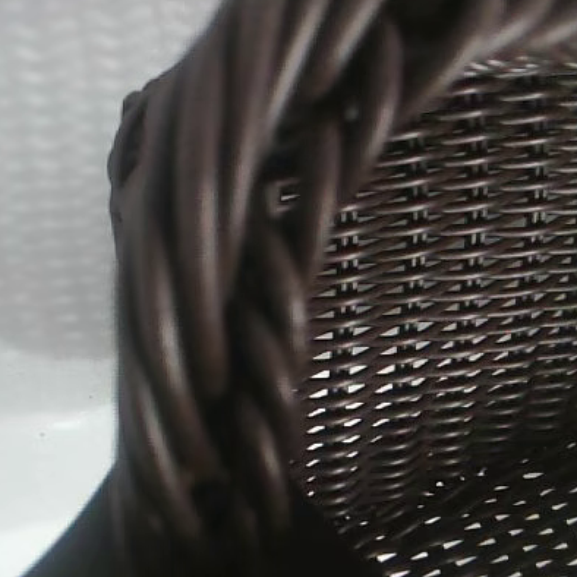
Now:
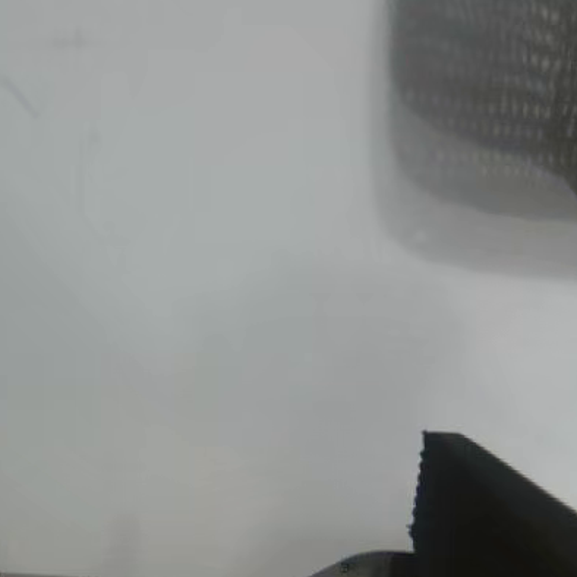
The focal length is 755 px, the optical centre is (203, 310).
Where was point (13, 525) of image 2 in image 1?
out of view
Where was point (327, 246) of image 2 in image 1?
out of view
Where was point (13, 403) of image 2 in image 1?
out of view
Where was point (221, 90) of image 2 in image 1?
out of view
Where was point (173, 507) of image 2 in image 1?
out of view
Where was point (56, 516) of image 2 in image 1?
out of view
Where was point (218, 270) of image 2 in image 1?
out of view
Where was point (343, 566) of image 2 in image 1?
out of view
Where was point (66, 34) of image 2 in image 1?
out of view
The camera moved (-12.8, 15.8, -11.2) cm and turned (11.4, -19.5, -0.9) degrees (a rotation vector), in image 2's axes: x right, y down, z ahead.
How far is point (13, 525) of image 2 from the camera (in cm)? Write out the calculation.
Same point in image 1: out of view, so can't triangulate
Estimated depth ≈ 36.1 cm
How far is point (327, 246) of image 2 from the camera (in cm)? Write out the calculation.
Same point in image 1: out of view, so can't triangulate
Estimated depth ≈ 35.8 cm
